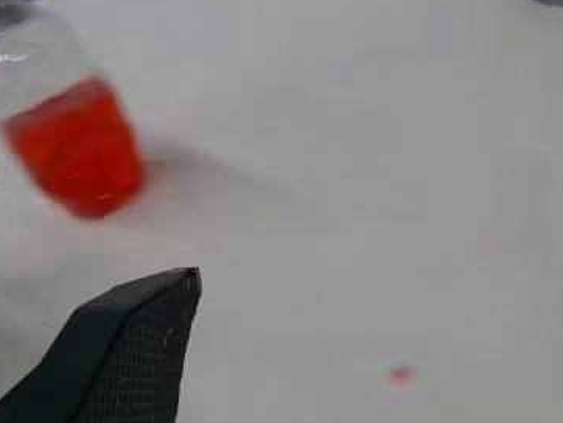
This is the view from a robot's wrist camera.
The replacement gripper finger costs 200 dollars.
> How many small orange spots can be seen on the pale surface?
There is one small orange spot.
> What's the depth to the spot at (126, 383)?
About 73 millimeters
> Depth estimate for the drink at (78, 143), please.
About 363 millimeters
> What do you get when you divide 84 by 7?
Dividing 84 by 7 gives 12.
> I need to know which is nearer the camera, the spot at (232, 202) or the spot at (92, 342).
The spot at (92, 342)
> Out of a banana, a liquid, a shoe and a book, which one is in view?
Liquid
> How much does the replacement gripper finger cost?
The replacement gripper finger costs 200 dollars.
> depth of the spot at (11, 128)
About 350 millimeters
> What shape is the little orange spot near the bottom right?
Oval
